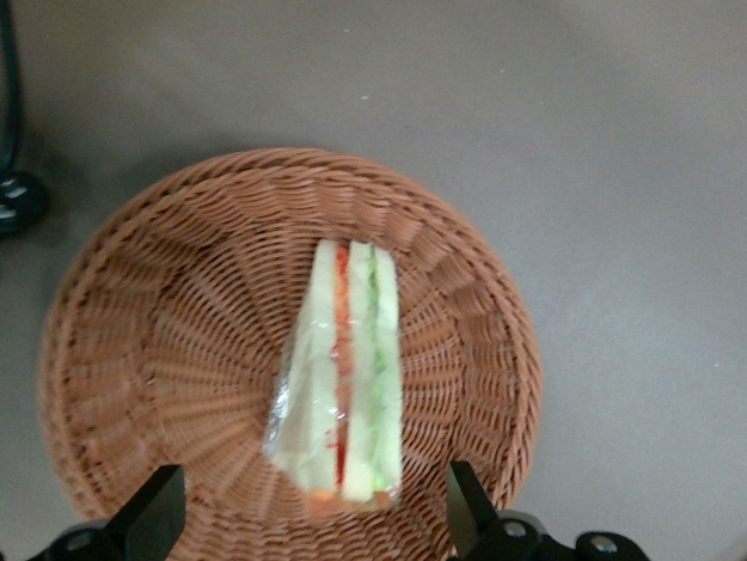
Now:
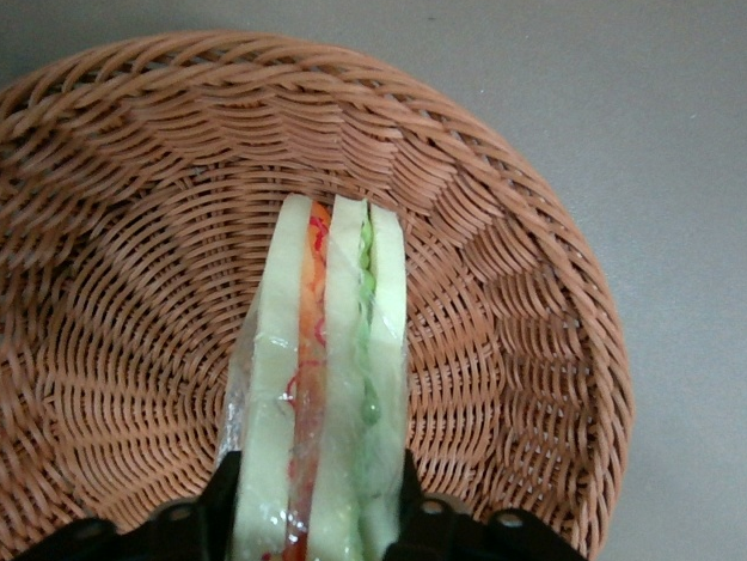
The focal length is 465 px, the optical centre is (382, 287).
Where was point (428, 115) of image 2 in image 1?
[405, 193]
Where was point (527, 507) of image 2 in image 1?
[480, 450]
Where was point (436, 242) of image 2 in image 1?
[414, 269]
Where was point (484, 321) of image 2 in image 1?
[448, 321]
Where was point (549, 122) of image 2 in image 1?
[486, 189]
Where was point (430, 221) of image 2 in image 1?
[409, 256]
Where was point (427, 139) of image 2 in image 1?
[404, 207]
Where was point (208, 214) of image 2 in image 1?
[264, 253]
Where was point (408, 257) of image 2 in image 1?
[396, 279]
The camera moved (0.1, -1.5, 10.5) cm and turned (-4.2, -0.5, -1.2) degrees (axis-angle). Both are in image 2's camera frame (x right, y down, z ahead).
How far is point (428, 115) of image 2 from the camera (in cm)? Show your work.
Match in image 1: (405, 193)
Lens distortion: small
Corrected for the turn = (405, 193) rotated by (4.2, 0.5, 1.2) degrees = (412, 157)
Shift in y = 157 - 115 = 42 px
Pixels from centre = 157 - 287 = -130 px
Depth = (focal length · move down - pixels from centre · move ahead) / shift = (465 · (-1.5) - (-130) · 10.5) / 42 = (-697.5 - (-1365)) / 42 = 667.5 / 42 = 15.9 cm
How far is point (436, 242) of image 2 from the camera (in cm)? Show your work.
Match in image 1: (414, 269)
Lens distortion: small
Corrected for the turn = (414, 269) rotated by (4.2, 0.5, 1.2) degrees = (419, 235)
Shift in x = 419 - 436 = -17 px
Pixels from centre = 419 - 382 = 37 px
Depth = (focal length · move right - pixels from centre · move ahead) / shift = (465 · 0.1 - 37 · 10.5) / (-17) = (46.5 - 388.5) / (-17) = -342 / (-17) = 20.1 cm
